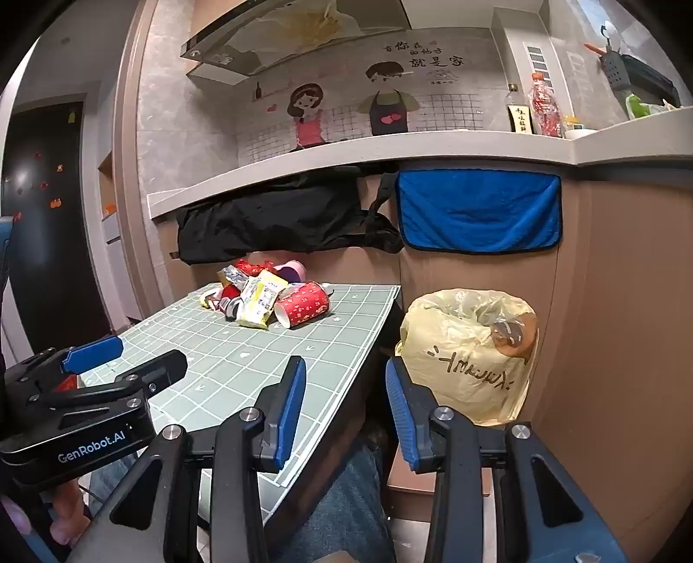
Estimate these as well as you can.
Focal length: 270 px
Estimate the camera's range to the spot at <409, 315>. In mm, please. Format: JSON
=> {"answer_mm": 442}
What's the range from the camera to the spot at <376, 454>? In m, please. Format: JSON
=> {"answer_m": 0.338}
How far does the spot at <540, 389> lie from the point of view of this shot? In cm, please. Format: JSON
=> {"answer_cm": 55.0}
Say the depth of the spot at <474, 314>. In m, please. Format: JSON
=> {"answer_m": 0.439}
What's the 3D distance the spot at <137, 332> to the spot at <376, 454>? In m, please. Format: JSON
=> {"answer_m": 0.603}
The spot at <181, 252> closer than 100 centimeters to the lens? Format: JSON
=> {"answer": true}
